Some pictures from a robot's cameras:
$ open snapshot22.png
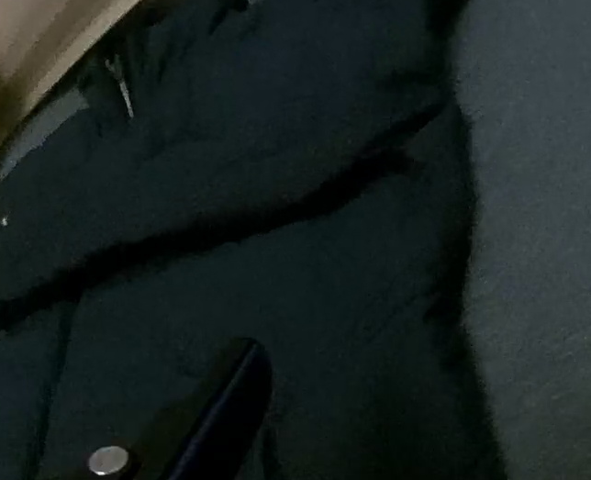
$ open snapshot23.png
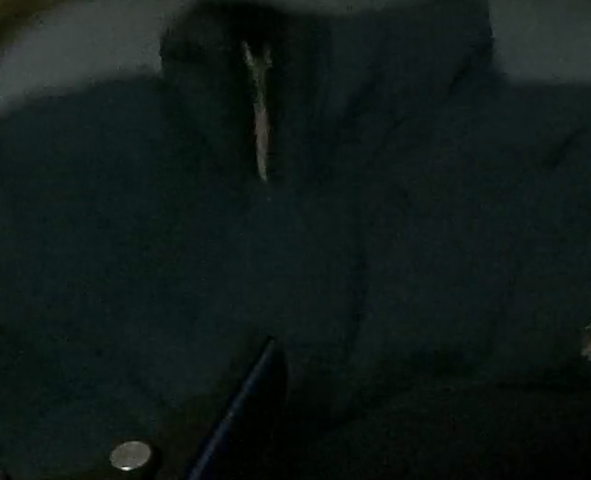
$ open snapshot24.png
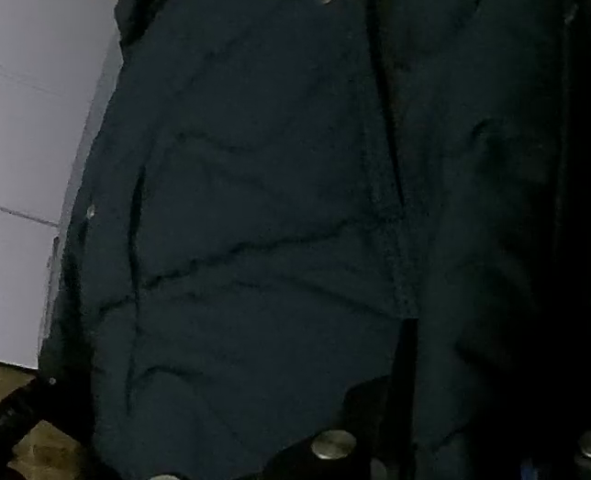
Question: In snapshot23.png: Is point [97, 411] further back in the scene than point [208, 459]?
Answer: Yes.

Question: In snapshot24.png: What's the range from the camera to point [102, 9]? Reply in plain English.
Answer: Looks like 162.5cm.

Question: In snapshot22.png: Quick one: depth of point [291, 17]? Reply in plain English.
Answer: Its depth is about 35.5cm.

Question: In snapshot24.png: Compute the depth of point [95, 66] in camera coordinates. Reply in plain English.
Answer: Depth: 161.7cm.

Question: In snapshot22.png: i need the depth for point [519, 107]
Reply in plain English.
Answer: About 22.8cm.

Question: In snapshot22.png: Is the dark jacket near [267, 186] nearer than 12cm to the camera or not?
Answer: No.

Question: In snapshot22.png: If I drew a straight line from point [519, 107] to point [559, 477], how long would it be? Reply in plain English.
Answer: Approximately 15.9cm.

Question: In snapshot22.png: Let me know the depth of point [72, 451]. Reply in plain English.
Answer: I'd estimate 24.4cm.

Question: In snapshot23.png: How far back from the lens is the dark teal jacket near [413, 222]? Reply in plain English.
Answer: Depth: 21.7cm.

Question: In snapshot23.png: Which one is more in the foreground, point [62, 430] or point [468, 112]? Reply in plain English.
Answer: It looks like point [62, 430] is nearer.

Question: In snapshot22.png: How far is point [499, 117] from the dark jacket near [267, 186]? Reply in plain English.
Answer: About 11.0cm, straight-line.

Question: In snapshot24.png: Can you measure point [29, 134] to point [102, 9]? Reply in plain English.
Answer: About 45.4cm apart.

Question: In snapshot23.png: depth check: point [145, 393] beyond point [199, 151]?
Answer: No.

